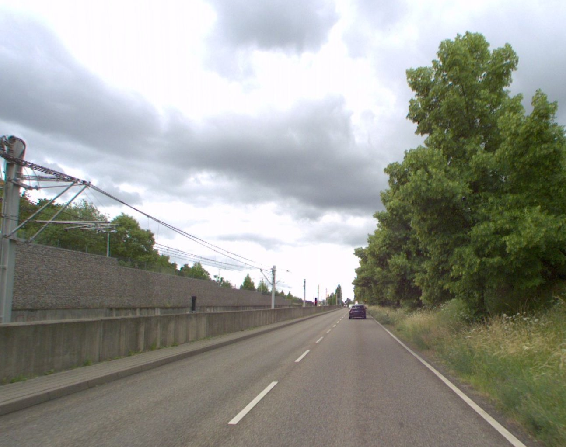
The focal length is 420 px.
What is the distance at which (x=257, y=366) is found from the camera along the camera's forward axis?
10.4 meters

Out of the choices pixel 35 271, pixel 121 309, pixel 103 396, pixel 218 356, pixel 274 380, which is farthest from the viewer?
pixel 121 309

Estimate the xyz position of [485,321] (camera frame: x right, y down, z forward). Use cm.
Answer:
(615, 285, 1179)

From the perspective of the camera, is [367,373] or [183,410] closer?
[183,410]

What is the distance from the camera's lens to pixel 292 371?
30.9 feet

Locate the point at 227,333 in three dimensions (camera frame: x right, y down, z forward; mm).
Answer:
(-2497, 5071, 19897)

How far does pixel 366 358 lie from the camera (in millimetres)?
11024

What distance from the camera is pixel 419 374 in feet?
27.2

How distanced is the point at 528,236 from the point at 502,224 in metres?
1.04

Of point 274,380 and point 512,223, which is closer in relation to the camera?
point 274,380

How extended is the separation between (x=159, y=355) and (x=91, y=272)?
17.0 meters

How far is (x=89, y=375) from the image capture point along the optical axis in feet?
28.9

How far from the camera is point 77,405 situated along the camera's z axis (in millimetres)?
6878

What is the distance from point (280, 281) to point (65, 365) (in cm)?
4568

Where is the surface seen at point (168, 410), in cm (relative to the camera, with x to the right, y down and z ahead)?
(-165, 271, 618)

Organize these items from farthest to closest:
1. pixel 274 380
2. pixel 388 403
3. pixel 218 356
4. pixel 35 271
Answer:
pixel 35 271 > pixel 218 356 > pixel 274 380 > pixel 388 403

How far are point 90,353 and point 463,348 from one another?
8610 millimetres

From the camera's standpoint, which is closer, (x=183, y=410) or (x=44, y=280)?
(x=183, y=410)

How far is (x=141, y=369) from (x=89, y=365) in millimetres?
1051

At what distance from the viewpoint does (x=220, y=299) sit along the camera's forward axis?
4939cm

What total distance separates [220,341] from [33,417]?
34.0 ft

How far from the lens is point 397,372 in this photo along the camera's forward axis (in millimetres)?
8635

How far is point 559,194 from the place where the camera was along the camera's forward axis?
11402mm
